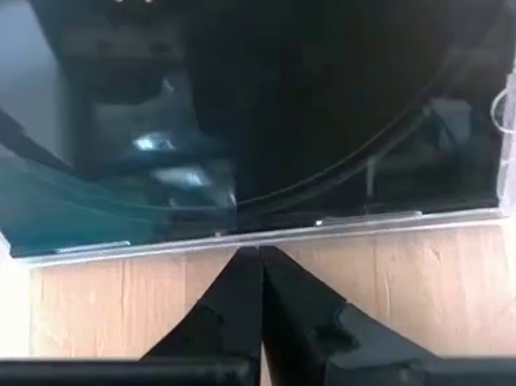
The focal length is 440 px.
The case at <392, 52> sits 5.8 centimeters from the gripper's fingertips.
